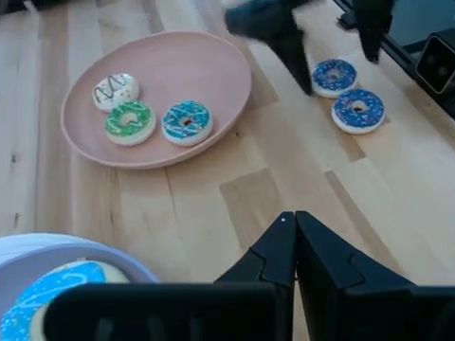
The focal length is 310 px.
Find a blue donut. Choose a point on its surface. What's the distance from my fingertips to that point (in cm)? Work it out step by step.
Where the fingertips would meet: pixel (297, 227), depth ≈ 11.0 cm
Blue donut: pixel (357, 109), depth ≈ 29.7 cm
Ahead = object depth - fingertip depth = 29.7 - 11.0 = 18.7 cm
Right of the fingertips ≈ 7.6 cm
Down from the fingertips ≈ -8.1 cm
Distance = √(ahead² + right² + down²) = √(18.7² + 7.6² + (-8.1)²) = 21.7 cm
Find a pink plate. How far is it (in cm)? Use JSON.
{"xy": [187, 65], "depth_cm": 35.9}
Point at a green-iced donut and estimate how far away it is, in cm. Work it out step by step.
Location: (130, 118)
Opposite edges: (113, 141), (147, 106)
Size in pixels = √((147 - 113)² + (141 - 106)²) = 49 px
Actual size ≈ 4.7 cm
Depth = focal length × actual size / size in pixels = 310 × 4.7 / 49 = 29.7 cm
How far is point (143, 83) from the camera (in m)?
0.348
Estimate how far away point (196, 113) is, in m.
0.295
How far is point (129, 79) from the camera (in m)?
0.333
